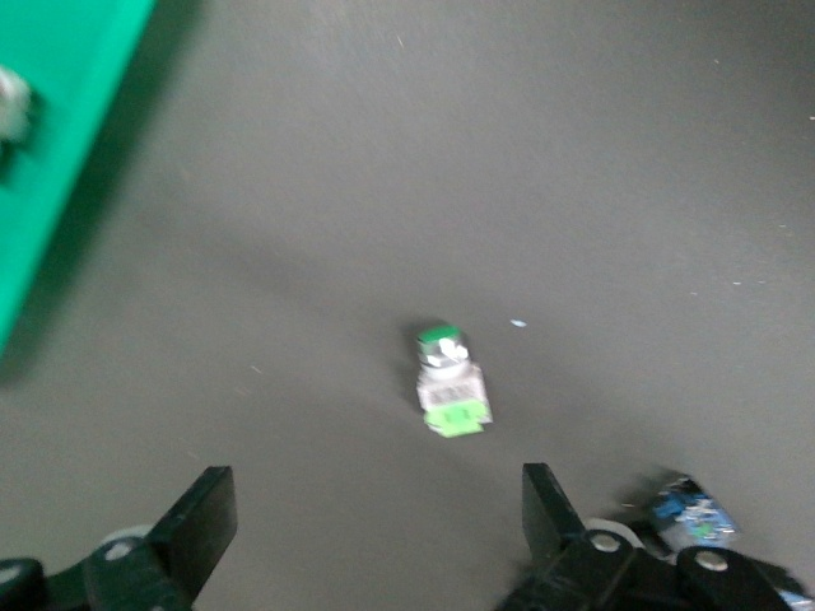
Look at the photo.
Right now, the green tray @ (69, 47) is 12.3 inches from the gripper tips.
